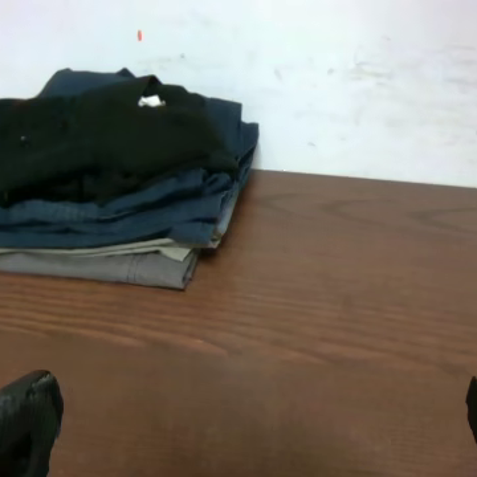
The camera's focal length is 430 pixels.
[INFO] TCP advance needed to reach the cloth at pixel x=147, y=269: 24.5 cm.
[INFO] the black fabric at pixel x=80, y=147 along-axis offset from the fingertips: 30.2 cm.
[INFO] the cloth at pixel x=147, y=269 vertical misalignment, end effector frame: Down: 11.2 cm.
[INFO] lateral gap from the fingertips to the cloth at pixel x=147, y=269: Left: 10.1 cm.
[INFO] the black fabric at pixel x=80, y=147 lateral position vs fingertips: Left: 16.4 cm.
